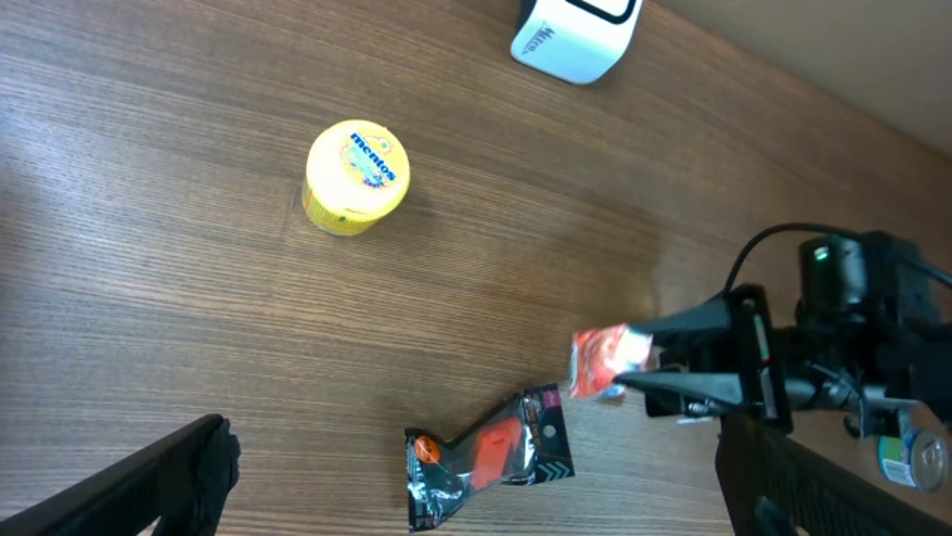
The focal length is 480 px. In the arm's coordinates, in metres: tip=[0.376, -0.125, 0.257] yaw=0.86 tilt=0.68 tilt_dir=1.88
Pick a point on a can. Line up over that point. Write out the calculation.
Can: at (354, 188)
Spot straight below the gripper: (326, 352)
Offset right in the picture ~ 0.000 m
Offset up in the picture ~ 0.094 m
Picture right, in the arm's axes = (cos(yaw), sin(yaw)) = (cos(0.86), sin(0.86)) = (0.652, 0.758)
Picture up, in the arm's axes = (-sin(yaw), cos(yaw)) = (-0.758, 0.652)
Move = offset right * picture right + offset up * picture up = 0.000 * (0.652, 0.758) + 0.094 * (-0.758, 0.652) = (-0.071, 0.061) m
Goal = tip + move = (0.376, -0.125) + (-0.071, 0.061) = (0.305, -0.064) m
Length of the move = sqrt((-0.071)**2 + 0.061**2) = 0.094 m
Already lined up (within 0.02 m)? 0.094 >= 0.02, so no
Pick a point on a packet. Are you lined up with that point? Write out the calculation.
Packet: at (510, 451)
Spot straight below the gripper: (326, 352)
Offset right in the picture ~ 0.138 m
Offset up in the picture ~ -0.078 m
Picture right, in the arm's axes = (cos(yaw), sin(yaw)) = (cos(0.86), sin(0.86)) = (0.652, 0.758)
Picture up, in the arm's axes = (-sin(yaw), cos(yaw)) = (-0.758, 0.652)
Move = offset right * picture right + offset up * picture up = 0.138 * (0.652, 0.758) + (-0.078) * (-0.758, 0.652) = (0.149, 0.054) m
Goal = tip + move = (0.376, -0.125) + (0.149, 0.054) = (0.525, -0.071) m
Length of the move = sqrt(0.149**2 + 0.054**2) = 0.158 m
Lined up (within 0.02 m)? 0.158 >= 0.02, so no
